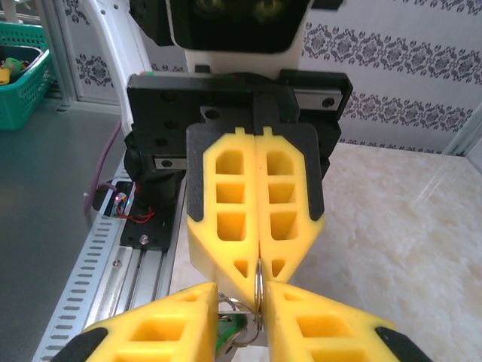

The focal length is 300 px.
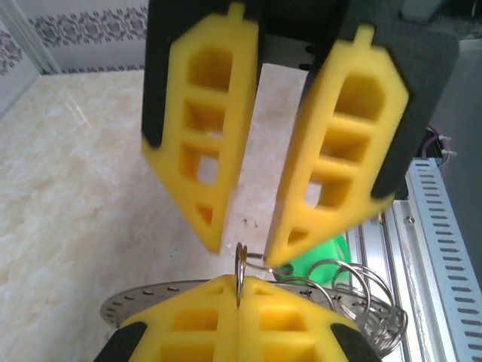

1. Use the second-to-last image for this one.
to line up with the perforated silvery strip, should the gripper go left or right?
left
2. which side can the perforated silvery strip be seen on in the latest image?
right
